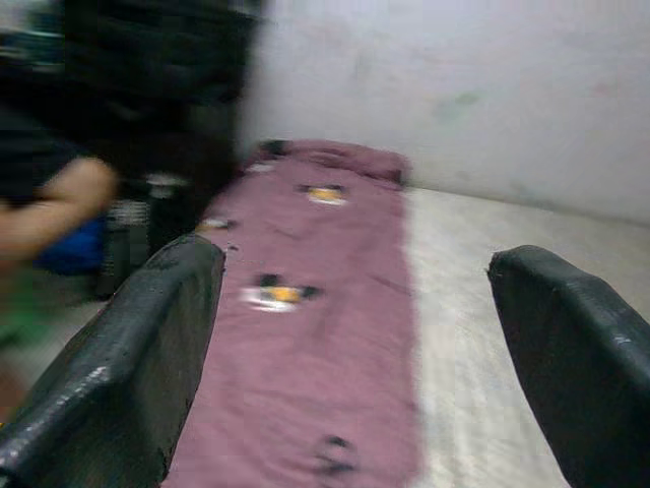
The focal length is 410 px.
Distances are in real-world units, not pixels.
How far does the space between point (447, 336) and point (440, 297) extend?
0.384 feet

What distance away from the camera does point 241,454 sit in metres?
0.45

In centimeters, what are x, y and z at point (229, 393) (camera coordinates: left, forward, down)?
(12.2, 52.1, 19.4)

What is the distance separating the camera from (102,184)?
93.3 cm

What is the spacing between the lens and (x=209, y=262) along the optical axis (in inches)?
3.42

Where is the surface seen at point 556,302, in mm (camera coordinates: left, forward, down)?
(-42, 75, 11)

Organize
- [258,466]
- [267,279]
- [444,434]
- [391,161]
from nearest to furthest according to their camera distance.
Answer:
1. [258,466]
2. [444,434]
3. [267,279]
4. [391,161]

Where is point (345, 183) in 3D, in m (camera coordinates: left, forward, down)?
(-0.058, 1.200, -0.164)

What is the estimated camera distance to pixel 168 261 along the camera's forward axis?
0.259ft

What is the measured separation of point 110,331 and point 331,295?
0.67m

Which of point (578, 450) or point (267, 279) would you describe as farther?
point (267, 279)

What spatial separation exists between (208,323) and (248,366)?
19.83 inches

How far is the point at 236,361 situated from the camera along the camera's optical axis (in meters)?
0.57

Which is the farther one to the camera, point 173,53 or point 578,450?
point 173,53

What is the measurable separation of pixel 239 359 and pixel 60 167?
637 millimetres

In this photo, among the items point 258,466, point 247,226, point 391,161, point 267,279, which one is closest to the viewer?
point 258,466

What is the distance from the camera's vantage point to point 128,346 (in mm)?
59

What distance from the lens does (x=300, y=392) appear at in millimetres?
532

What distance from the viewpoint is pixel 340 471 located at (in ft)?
1.45

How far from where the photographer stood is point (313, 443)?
18.47 inches

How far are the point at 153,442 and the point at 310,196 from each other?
40.94 inches

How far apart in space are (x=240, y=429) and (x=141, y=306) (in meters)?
0.47

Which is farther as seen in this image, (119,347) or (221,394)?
(221,394)
